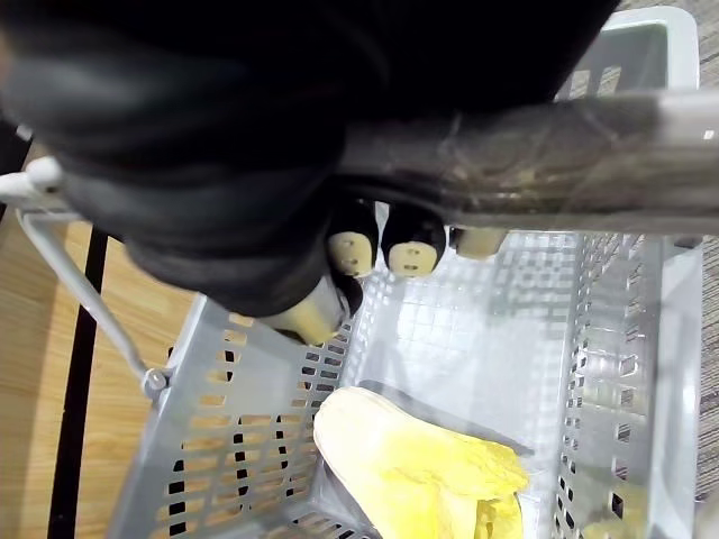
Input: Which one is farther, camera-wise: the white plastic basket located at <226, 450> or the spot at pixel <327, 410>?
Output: The spot at pixel <327, 410> is further away.
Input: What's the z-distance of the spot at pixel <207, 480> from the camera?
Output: Looks like 25.6 cm.
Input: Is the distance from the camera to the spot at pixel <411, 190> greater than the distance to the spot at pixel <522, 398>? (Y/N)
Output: N.
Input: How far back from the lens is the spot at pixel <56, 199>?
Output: The spot at pixel <56, 199> sits about 13.4 cm away.
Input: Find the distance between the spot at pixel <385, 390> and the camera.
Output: Maybe 36.9 cm.
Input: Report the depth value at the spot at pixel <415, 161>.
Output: The depth is 6.6 cm.
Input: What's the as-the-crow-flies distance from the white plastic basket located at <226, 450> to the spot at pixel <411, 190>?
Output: I get 27.1 cm.
